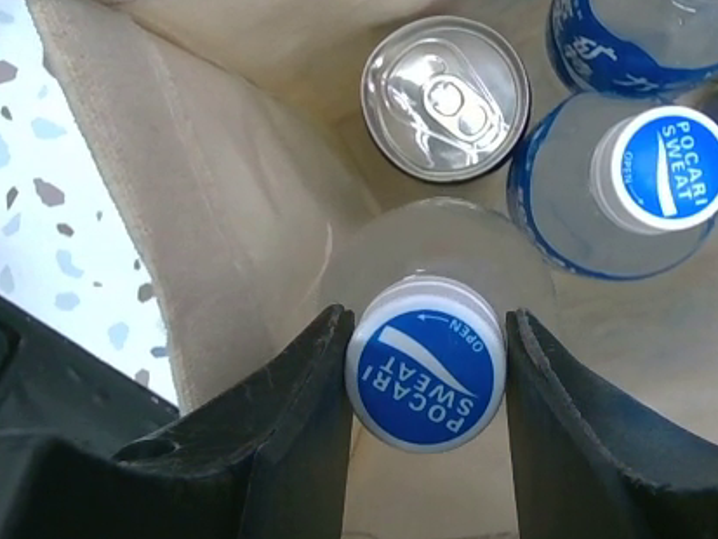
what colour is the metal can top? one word Silver
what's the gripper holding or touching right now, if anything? It has a Pocari Sweat bottle by the cap between its two fingers.
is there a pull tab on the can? Yes, on its top
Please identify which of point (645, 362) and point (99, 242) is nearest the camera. Point (645, 362) is closer to the camera.
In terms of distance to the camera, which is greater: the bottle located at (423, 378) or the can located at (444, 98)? Farther: the can
